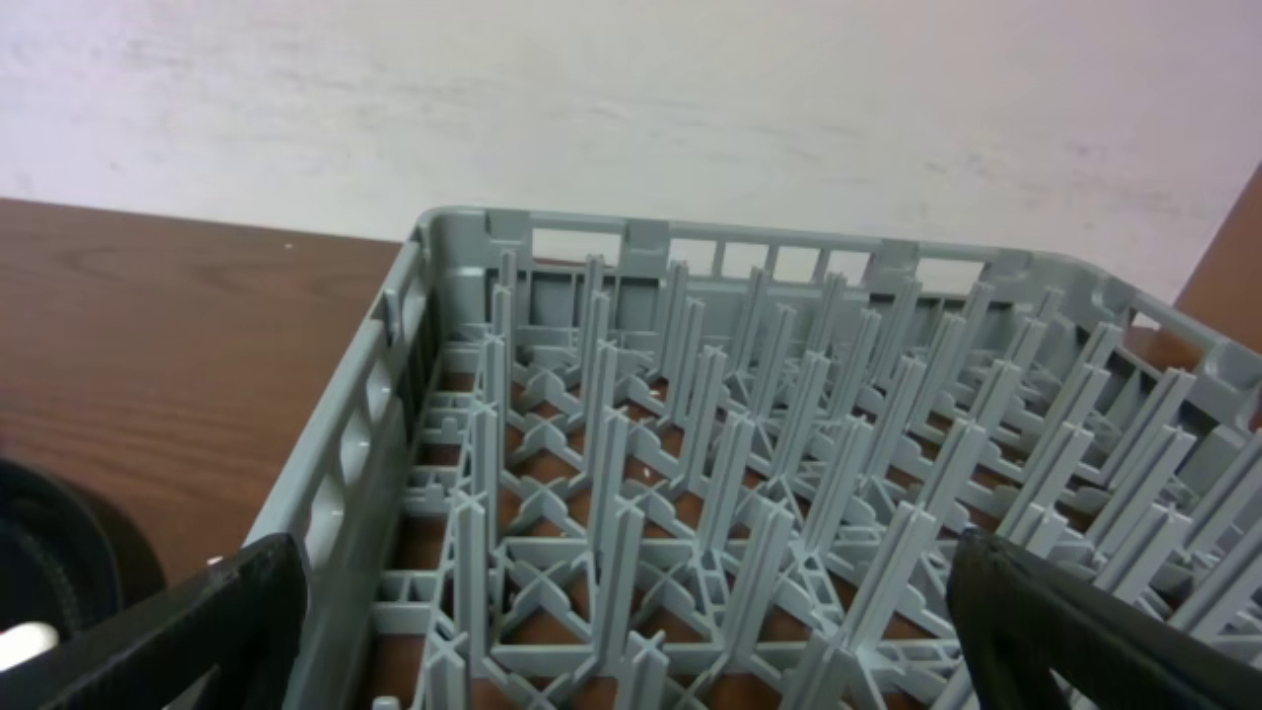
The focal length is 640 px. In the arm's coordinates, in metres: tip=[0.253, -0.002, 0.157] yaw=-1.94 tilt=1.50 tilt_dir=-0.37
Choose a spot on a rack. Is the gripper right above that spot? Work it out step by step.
Rack: pixel (791, 413)
Spot straight below the gripper: below the image
Gap right in the image ≈ 0.098 m
Gap up in the image ≈ 0.223 m
Image right, in the arm's axes = (cos(yaw), sin(yaw)) = (cos(-1.94), sin(-1.94)) = (-0.361, -0.933)
Image up, in the arm's axes = (-sin(yaw), cos(yaw)) = (0.933, -0.361)
Move = gap right × image right + gap up × image up = 0.098 × (-0.361, -0.933) + 0.223 × (0.933, -0.361) = (0.173, -0.172) m
Goal = tip + move = (0.253, -0.002) + (0.173, -0.172) = (0.426, -0.174) m
Length of the move = √(0.173² + (-0.172)²) = 0.244 m
Lined up (within 0.02 m)? 0.244 ≥ 0.02, so no
